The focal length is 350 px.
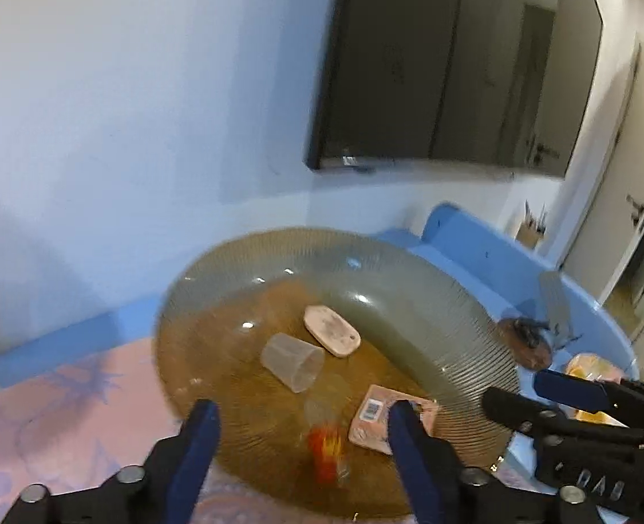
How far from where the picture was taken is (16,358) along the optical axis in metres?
0.23

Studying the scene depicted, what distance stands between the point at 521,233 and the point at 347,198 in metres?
0.86

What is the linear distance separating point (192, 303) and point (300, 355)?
0.302 ft

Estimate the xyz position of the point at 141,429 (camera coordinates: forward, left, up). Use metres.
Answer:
(0.206, 0.129, -0.116)

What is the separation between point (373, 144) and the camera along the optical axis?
0.943 ft

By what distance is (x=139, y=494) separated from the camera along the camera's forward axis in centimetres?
5.7

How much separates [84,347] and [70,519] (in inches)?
10.94

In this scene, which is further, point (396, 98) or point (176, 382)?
point (396, 98)

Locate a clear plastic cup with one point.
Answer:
(292,360)

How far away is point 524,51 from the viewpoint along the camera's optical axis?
37.7cm

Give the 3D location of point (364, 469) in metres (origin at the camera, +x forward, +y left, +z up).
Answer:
(0.208, -0.031, -0.139)

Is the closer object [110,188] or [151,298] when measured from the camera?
[110,188]

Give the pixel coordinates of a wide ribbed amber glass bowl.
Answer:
[447,323]

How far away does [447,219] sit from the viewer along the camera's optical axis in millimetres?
541

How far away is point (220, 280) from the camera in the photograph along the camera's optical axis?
0.27m

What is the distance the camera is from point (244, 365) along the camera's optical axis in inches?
10.52

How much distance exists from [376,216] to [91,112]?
16.53 inches

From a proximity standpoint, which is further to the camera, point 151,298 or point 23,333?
point 151,298

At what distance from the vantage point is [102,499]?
0.170 feet

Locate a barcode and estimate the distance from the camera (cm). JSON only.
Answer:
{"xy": [372, 418], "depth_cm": 23.7}
